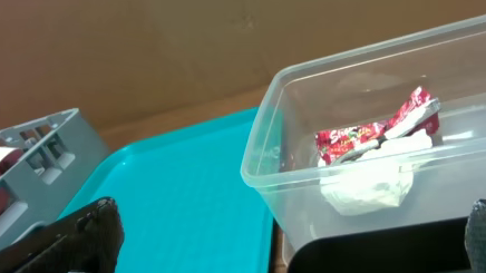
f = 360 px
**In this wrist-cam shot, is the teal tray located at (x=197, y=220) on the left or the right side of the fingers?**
Left.

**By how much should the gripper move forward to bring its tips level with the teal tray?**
~0.222 metres.

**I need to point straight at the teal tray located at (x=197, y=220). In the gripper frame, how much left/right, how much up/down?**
0.104 metres to the left, then 0.223 metres down.

